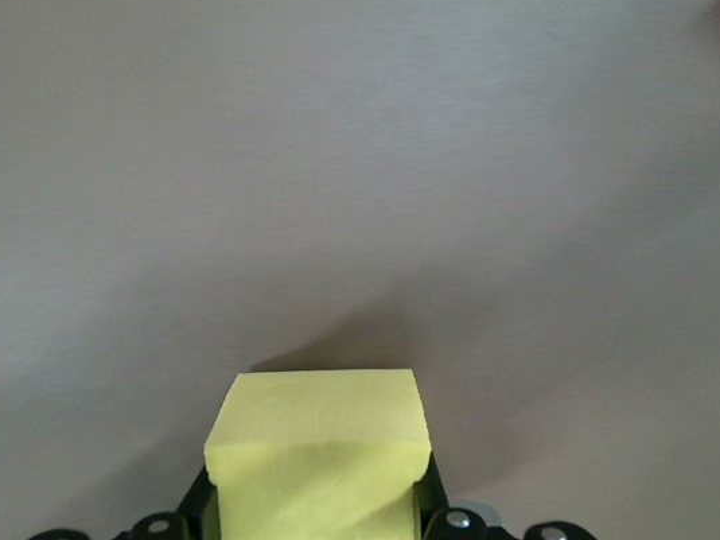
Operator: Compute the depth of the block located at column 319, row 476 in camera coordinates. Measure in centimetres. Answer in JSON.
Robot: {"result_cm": 12.9}
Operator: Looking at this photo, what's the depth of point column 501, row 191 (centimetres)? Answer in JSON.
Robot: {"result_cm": 18.5}
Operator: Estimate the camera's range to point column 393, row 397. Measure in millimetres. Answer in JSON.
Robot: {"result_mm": 153}
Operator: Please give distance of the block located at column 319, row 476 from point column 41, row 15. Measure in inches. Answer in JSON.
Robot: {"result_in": 6.9}
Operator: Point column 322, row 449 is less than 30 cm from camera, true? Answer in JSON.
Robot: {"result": true}
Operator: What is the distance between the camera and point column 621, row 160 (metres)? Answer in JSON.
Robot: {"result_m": 0.185}
